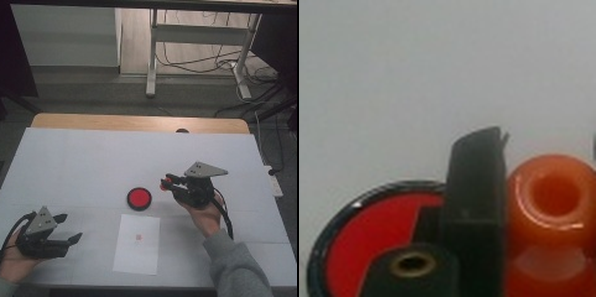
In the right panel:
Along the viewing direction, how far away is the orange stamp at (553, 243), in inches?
3.5 inches
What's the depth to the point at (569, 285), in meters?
0.092 meters
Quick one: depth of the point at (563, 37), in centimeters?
30.4 centimeters
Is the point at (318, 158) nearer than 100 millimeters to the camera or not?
no
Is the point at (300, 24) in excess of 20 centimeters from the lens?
yes
